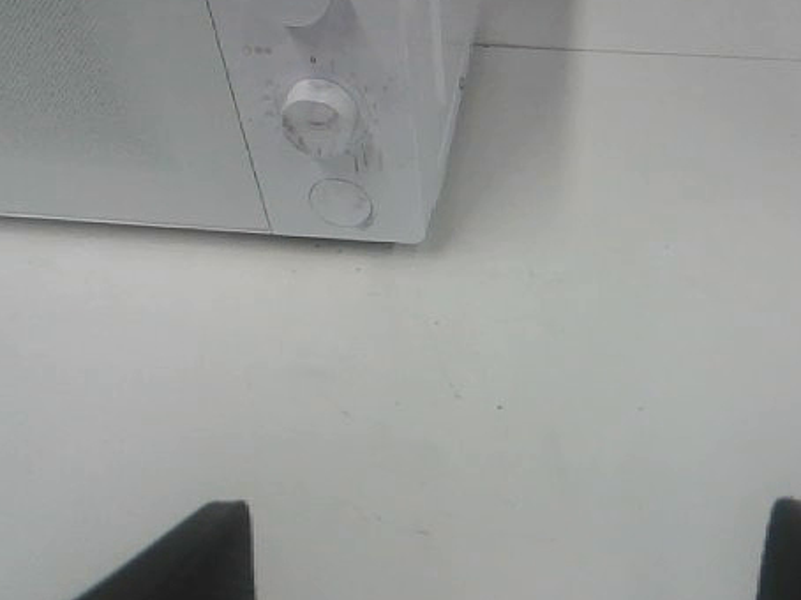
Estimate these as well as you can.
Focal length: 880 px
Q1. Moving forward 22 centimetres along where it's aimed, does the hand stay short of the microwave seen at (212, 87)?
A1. Yes

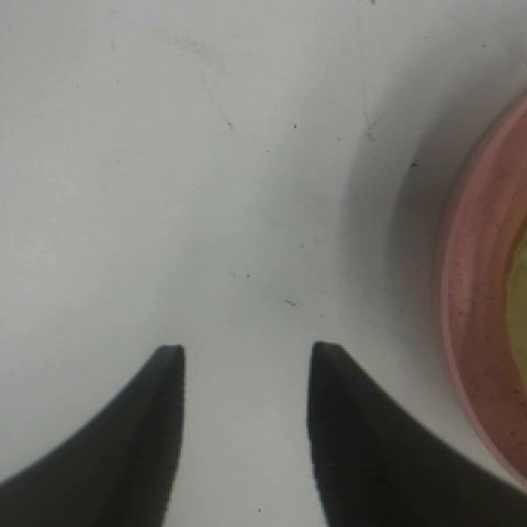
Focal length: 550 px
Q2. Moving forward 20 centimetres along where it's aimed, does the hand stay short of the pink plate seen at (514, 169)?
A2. No

